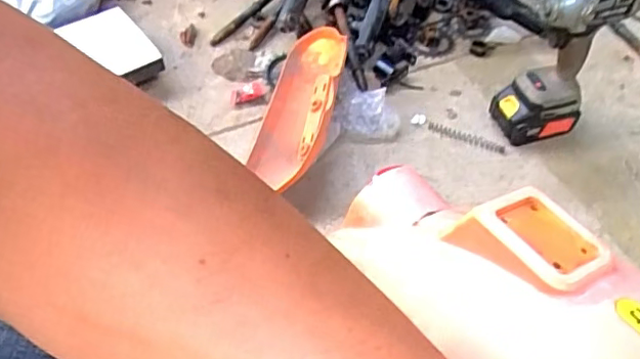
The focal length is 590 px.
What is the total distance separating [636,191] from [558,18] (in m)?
0.288

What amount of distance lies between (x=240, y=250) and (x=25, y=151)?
0.057 metres

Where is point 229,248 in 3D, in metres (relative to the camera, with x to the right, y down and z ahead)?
(-0.023, 0.018, 0.152)

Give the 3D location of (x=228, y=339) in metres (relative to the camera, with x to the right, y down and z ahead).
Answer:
(-0.023, 0.041, 0.150)

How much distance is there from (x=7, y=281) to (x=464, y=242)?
0.228 metres

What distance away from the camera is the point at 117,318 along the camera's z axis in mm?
150

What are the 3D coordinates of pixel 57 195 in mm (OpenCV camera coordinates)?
(-64, 4, 145)

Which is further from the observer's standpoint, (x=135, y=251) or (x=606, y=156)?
(x=606, y=156)

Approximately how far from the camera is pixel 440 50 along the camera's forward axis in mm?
1007

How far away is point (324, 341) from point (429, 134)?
0.762 metres

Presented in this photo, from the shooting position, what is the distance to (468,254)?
316 mm

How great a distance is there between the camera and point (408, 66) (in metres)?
0.973

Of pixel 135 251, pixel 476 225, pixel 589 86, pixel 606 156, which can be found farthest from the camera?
pixel 589 86

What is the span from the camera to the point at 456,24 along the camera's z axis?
41.57 inches

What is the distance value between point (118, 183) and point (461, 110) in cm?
82.4

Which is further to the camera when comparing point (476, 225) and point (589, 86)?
point (589, 86)

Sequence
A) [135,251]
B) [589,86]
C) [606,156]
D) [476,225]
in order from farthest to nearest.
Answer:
[589,86] > [606,156] > [476,225] > [135,251]

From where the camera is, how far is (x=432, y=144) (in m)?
0.884

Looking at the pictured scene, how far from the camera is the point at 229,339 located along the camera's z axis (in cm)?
15.0

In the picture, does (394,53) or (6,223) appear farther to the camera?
(394,53)

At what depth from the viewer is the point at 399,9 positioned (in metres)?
1.001

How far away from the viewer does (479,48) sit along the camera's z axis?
1.008 m

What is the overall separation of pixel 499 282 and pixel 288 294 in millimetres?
173
